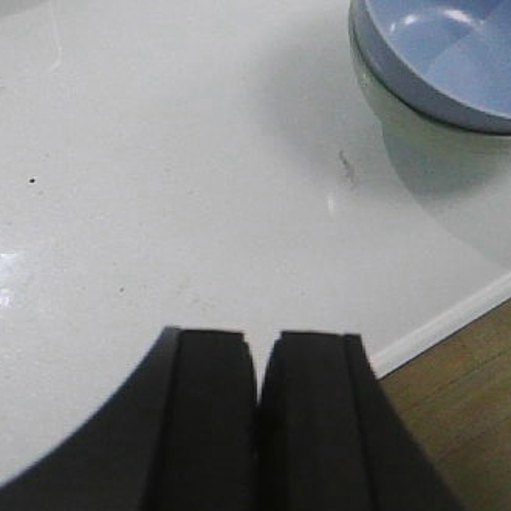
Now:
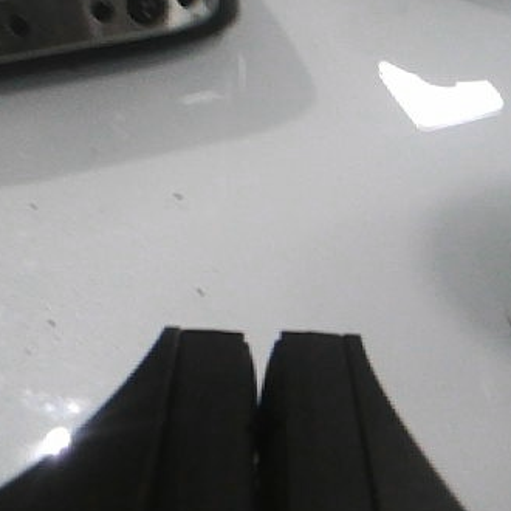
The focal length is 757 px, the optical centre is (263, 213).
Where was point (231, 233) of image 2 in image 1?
[63, 109]
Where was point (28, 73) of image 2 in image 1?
out of view
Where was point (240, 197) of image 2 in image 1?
[67, 67]
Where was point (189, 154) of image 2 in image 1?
[3, 24]
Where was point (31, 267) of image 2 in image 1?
out of view
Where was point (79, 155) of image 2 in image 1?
out of view
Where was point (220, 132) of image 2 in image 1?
out of view
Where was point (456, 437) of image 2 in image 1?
[302, 281]
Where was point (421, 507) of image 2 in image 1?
on the gripper
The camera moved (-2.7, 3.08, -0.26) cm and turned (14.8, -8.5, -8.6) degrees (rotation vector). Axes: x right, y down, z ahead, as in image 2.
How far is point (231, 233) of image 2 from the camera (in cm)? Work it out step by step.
Same point in image 1: (63, 109)
Lens distortion: small
With the camera's turn undone = (63, 109) rotated by (-14.8, 8.5, 8.6) degrees = (183, 286)
Parallax in y = 286 - 233 = 53 px
Pixels from centre = 286 - 213 = 73 px
Depth = (focal length · move down - pixels from centre · move ahead) / parallax = (757 · 3.08 - 73 · (-0.26)) / 53 = (2331.56 - (-18.98)) / 53 = 2350.54 / 53 = 44.3 cm
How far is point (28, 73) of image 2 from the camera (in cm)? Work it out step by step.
Same point in image 1: out of view, so can't triangulate
Estimated depth ≈ 52.6 cm
